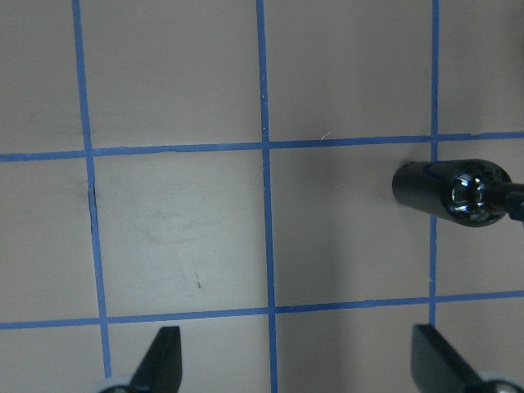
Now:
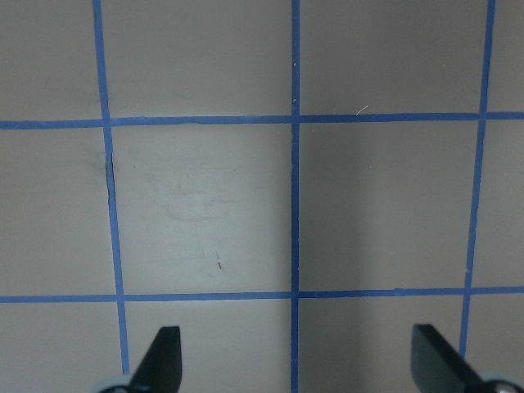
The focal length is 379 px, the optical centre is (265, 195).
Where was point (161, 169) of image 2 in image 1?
[141, 195]
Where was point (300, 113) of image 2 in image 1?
[270, 140]
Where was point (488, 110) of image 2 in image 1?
[439, 132]
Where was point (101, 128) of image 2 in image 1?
[83, 159]
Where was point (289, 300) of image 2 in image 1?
[266, 315]
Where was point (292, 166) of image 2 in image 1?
[264, 188]
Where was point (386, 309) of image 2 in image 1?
[358, 320]
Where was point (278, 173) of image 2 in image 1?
[252, 196]
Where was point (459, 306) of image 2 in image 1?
[426, 314]
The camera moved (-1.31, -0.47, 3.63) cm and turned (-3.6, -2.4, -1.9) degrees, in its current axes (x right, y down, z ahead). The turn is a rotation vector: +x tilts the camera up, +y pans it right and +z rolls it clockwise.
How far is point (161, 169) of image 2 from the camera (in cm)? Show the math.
Same point in image 1: (141, 195)
Lens distortion: small
Without the rotation = (141, 195) rotated by (3.6, 2.4, 1.9) degrees = (159, 167)
Parallax in x = 159 − 161 = -2 px, too small to triangulate
Depth by eye ≈ 49.1 cm
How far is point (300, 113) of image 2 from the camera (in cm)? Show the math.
Same point in image 1: (270, 140)
Lens distortion: small
Without the rotation = (270, 140) rotated by (3.6, 2.4, 1.9) degrees = (288, 116)
Parallax in x = 288 − 300 = -12 px
Pixels from centre = 288 − 265 = 23 px
Depth = (focal length × move right − pixels from centre × move ahead) ÷ parallax = (379 × (-1.31) − 23 × 3.63) ÷ (-12) = (-496.49 − 83.49) ÷ (-12) = -579.98 ÷ (-12) = 48.3 cm
